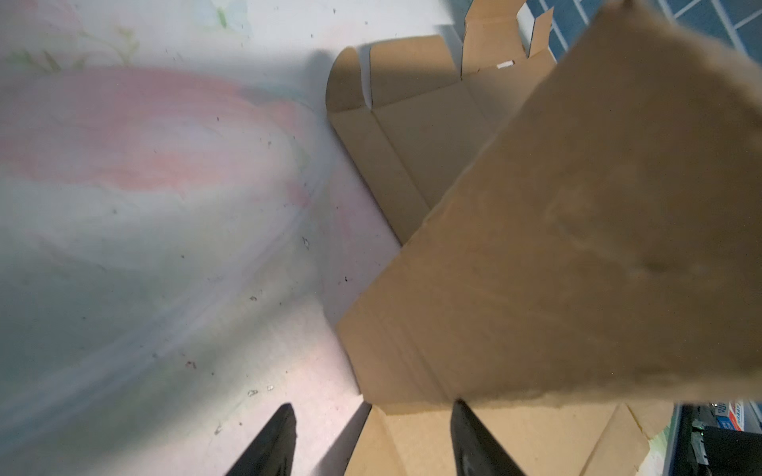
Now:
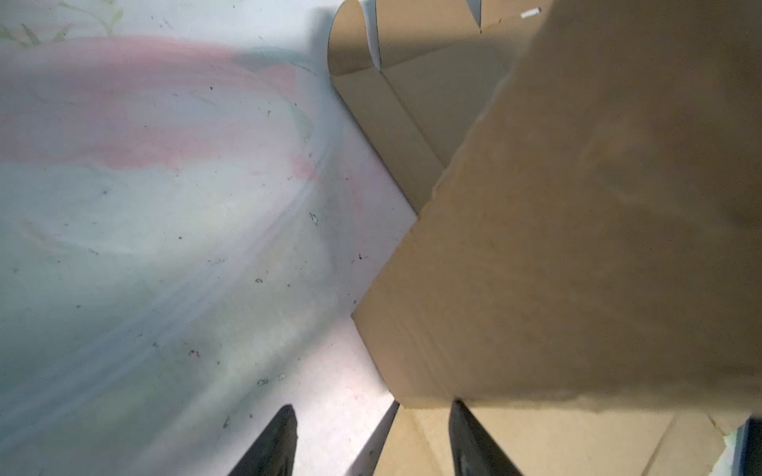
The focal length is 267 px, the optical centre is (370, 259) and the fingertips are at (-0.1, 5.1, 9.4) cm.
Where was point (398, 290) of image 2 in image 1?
[386, 305]
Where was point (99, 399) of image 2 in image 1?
[100, 405]
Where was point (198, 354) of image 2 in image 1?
[194, 365]
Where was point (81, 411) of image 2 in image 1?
[83, 416]
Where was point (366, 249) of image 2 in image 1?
[351, 272]
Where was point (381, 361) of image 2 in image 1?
[363, 372]
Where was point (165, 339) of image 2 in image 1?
[164, 351]
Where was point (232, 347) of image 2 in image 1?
[226, 360]
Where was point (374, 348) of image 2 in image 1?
[357, 361]
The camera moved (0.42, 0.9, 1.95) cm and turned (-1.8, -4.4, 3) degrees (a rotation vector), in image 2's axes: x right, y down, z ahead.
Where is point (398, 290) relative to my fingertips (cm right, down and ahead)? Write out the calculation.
Same point in image 1: (386, 305)
Lens distortion: small, but non-square pixels can throw off triangulation
Depth ≈ 10.6 cm
Right of the camera = (x - centre x) · depth / focal length = (398 - 370) · 10.6 / 267 = 1.1 cm
Down from the camera = (y - centre y) · depth / focal length = (290 - 259) · 10.6 / 267 = 1.2 cm
Offset = (right, down, depth) - fingertips = (1.1, 1.2, 10.6) - (-0.1, 5.1, 9.4) = (1.2, -3.9, 1.2) cm
Between the fingers? no
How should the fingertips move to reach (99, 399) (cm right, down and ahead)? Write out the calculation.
Same point in image 1: (100, 405)
Lens distortion: small
Corrected for the turn = (100, 405) rotated by (1.8, 4.4, -3) degrees = (149, 397)
Shift in x = 149 - 99 = 50 px
Pixels from centre = 149 - 370 = -221 px
Depth = (focal length · move right - pixels from centre · move ahead) / shift = (267 · 0.42 - (-221) · 1.95) / 50 = (112.14 - (-430.95)) / 50 = 543.09 / 50 = 10.9 cm
Right of the camera ≈ -11.1 cm
Down from the camera ≈ 5.3 cm
Offset = (right, down, depth) - fingertips = (-11.1, 5.3, 10.9) - (-0.1, 5.1, 9.4) = (-11.0, 0.2, 1.5) cm
Between the fingers? no
